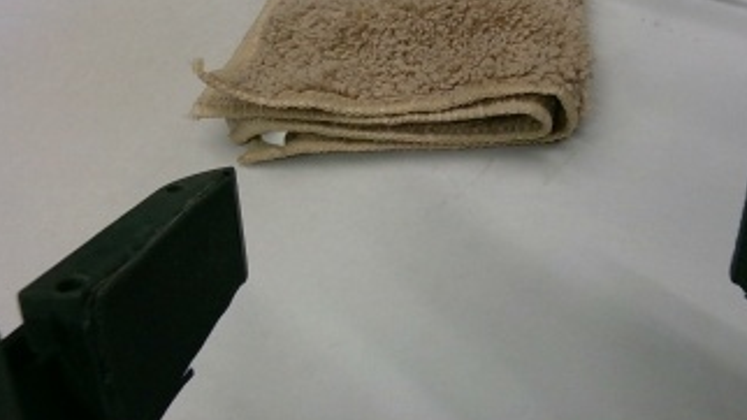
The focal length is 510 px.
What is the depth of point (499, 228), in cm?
14.3
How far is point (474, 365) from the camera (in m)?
0.123
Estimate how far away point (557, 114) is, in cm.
15.2
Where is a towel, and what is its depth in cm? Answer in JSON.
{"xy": [423, 22], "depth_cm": 17.0}
